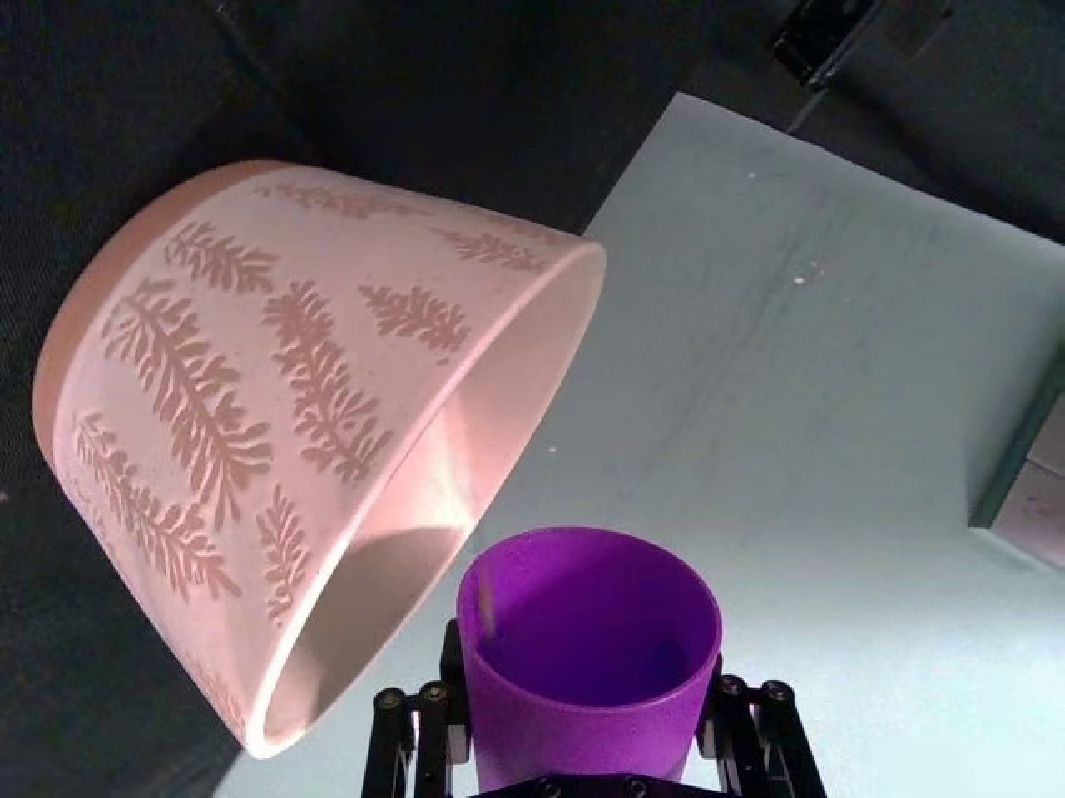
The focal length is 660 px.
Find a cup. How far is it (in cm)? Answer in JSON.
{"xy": [584, 665], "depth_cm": 16.1}
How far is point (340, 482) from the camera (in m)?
0.10
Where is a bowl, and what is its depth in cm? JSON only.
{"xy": [248, 383], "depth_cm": 10.9}
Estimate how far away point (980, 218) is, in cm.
76.0
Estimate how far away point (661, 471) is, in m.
0.74
